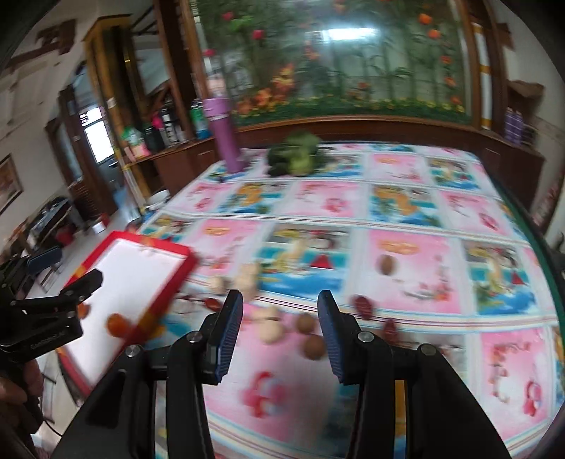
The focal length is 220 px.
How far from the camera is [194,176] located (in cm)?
149.1

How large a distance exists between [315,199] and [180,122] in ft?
5.493

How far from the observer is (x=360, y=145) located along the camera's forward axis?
53.2 cm

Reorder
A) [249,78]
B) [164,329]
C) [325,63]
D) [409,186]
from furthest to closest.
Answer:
1. [249,78]
2. [325,63]
3. [409,186]
4. [164,329]

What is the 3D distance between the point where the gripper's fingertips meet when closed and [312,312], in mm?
97

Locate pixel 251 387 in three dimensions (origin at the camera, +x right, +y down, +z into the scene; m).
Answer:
(-0.025, 0.132, 0.160)

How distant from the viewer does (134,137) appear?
4.807 feet

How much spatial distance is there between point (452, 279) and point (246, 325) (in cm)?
24.4

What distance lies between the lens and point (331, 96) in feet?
3.585

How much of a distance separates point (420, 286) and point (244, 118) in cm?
146.5

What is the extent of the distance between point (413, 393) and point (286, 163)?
46.7 cm

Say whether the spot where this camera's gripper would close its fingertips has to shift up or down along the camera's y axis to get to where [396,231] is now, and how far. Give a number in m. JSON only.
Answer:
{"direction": "up", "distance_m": 0.048}

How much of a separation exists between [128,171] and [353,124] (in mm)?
2001

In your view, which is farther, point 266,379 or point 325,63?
point 325,63

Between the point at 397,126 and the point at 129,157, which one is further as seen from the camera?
the point at 129,157

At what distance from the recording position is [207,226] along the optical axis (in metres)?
0.383

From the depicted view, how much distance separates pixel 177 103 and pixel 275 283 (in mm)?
1667

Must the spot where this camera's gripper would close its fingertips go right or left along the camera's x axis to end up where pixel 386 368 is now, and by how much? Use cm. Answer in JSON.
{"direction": "right", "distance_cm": 3.4}

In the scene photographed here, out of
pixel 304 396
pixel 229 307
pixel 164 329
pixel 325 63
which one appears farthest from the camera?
pixel 325 63

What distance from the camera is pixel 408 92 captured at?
2.965 feet

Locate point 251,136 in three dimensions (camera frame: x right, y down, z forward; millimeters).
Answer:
(-187, -677, 1324)

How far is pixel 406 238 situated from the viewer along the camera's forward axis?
262mm

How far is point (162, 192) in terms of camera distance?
182.0cm

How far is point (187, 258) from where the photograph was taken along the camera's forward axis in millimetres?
283

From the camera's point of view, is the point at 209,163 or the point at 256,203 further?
the point at 209,163

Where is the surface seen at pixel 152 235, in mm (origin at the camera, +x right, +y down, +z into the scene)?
(-260, -7, 392)

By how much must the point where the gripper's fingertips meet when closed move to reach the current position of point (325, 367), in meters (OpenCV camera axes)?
(0.039, 0.076, 0.035)
